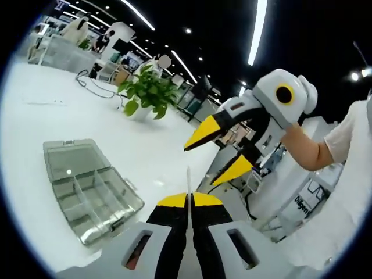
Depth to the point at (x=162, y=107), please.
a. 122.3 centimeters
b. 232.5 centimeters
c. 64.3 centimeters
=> c
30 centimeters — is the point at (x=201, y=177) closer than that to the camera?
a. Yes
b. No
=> b
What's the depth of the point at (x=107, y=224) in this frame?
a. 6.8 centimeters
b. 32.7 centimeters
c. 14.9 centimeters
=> c
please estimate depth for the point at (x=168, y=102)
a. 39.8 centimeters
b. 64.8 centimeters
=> b
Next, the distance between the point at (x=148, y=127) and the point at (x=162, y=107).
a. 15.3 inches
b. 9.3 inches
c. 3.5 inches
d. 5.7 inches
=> d
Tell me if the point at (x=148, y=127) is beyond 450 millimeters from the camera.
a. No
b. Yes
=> b
